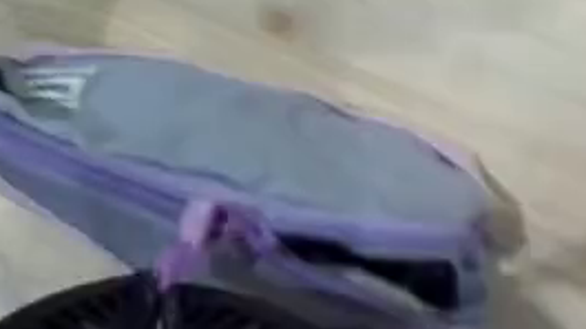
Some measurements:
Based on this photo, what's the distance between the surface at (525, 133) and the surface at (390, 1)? 7.0 cm
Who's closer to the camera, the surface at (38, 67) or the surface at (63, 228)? The surface at (38, 67)
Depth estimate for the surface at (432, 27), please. 31.6 cm
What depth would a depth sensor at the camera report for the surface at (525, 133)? 30.4 cm
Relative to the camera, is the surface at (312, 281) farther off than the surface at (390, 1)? No
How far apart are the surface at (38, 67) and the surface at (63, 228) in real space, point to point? 8.6 cm
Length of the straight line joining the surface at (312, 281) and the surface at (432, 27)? 12.7 cm
